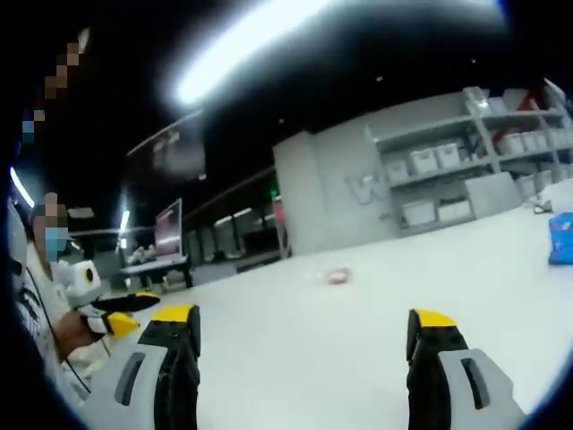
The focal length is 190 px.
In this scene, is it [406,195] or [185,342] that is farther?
[406,195]

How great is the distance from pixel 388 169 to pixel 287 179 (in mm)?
1857

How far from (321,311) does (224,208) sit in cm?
453.1

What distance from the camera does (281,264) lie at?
1039 mm

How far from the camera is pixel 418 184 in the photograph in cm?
218.6

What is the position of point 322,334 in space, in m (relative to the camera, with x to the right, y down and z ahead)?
(0.031, 0.144, 0.210)

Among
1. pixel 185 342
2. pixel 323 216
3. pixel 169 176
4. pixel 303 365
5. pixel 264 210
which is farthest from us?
pixel 264 210

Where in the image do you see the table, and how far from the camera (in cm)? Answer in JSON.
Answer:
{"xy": [358, 332], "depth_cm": 19.3}

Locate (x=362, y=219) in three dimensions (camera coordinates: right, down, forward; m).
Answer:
(0.974, -0.045, 2.787)

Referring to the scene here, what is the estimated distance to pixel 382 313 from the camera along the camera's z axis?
0.224 metres

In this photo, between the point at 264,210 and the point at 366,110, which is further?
the point at 264,210

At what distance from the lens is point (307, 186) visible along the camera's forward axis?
324.2cm

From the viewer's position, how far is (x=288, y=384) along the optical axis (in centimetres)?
12.2

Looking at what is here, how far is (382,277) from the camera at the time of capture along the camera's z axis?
38.7 centimetres

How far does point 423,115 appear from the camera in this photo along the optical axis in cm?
213.9

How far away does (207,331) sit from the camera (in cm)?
25.6

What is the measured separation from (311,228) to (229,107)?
2424 millimetres

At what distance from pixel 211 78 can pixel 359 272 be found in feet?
7.211
